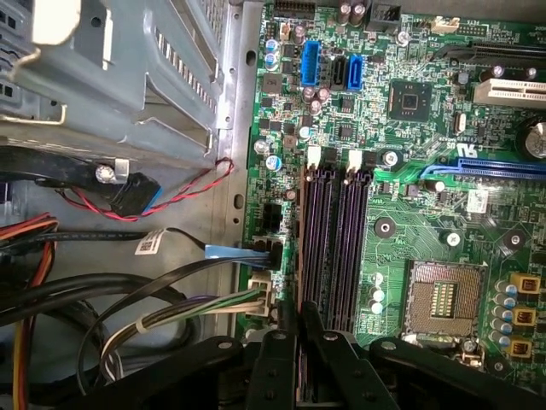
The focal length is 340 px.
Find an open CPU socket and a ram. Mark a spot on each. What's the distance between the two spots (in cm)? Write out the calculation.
Open CPU socket: at (439, 299), depth ≈ 19.3 cm
Ram: at (299, 248), depth ≈ 18.4 cm
Gap across the image ≈ 8.8 cm
Depth gap = 19.3 - 18.4 = 0.9 cm
Total distance = sqrt(gap across the image^2 + depth gap^2) = sqrt(8.8^2 + 0.9^2) = 8.8 cm
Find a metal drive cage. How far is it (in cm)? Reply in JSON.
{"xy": [112, 77], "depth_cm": 6.9}
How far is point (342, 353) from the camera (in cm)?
10.5
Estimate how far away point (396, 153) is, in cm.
18.9
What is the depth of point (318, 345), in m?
0.113
